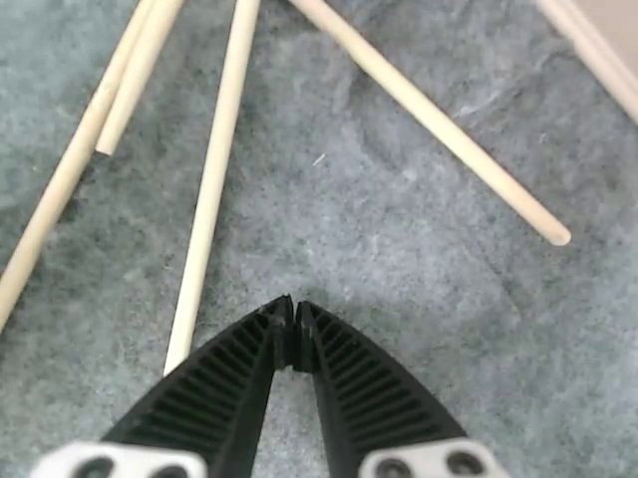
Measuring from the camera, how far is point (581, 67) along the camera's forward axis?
12.7 cm

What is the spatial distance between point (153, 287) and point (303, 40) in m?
0.080

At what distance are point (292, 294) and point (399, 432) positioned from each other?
0.056 m

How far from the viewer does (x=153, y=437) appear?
0.260 ft

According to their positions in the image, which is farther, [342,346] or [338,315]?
[338,315]

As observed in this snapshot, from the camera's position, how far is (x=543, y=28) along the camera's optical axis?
0.408 ft

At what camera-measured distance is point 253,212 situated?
12.7cm

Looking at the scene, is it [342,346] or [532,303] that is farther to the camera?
[532,303]

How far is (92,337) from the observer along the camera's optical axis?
12.8cm

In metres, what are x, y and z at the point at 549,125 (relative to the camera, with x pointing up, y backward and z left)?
(0.032, -0.129, -0.063)

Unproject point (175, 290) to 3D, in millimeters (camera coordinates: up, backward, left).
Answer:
(-14, -128, 43)

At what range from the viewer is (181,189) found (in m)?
0.125

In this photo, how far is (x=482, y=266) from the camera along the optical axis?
0.430ft

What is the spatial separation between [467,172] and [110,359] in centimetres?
11.5

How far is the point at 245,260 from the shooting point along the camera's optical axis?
12.8 centimetres

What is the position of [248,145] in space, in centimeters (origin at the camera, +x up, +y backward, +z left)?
(2.6, -12.5, 2.2)

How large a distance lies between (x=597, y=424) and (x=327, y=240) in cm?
10.1

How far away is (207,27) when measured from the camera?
12.1 cm

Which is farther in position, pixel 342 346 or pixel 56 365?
pixel 56 365

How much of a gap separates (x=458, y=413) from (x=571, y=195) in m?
0.073
